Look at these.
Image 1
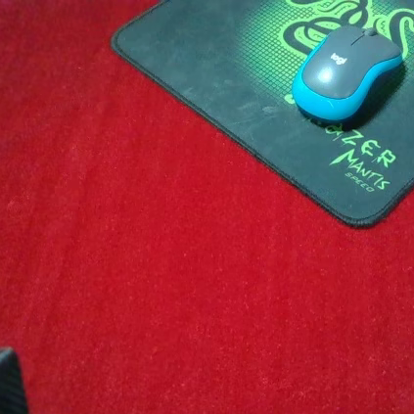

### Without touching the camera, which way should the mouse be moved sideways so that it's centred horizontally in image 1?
Left

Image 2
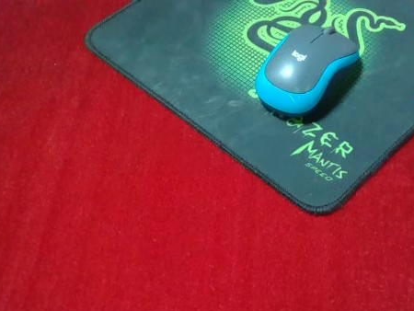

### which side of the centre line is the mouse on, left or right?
Right

